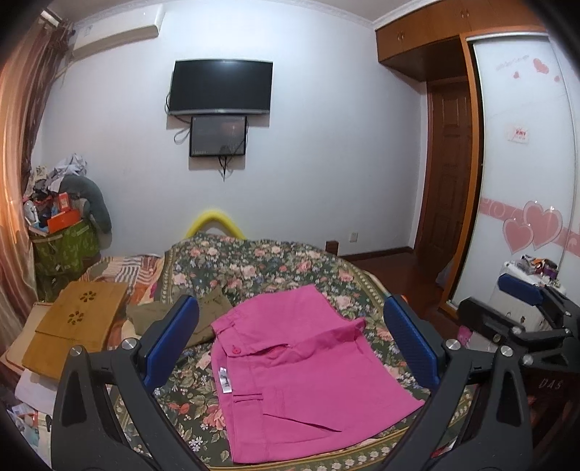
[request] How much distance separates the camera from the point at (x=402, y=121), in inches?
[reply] Its depth is about 73.1 in.
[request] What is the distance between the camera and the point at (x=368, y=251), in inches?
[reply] Maybe 87.2 in.
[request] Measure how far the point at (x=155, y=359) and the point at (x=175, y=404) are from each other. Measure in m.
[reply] The distance is about 0.392 m.
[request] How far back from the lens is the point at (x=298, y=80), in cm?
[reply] Estimated at 143.1 cm.
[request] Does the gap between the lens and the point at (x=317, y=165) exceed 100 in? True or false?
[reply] false
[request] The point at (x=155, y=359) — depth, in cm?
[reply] 6.7 cm.
